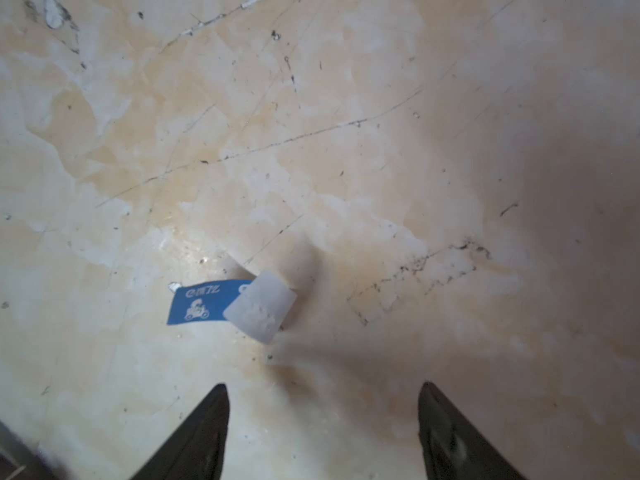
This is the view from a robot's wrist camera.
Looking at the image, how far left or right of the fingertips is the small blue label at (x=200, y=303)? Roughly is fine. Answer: 5 cm left.
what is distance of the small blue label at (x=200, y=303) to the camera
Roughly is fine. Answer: About 11 cm.
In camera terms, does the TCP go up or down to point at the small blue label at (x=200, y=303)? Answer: Up.
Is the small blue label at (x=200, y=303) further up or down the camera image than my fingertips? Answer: Up.
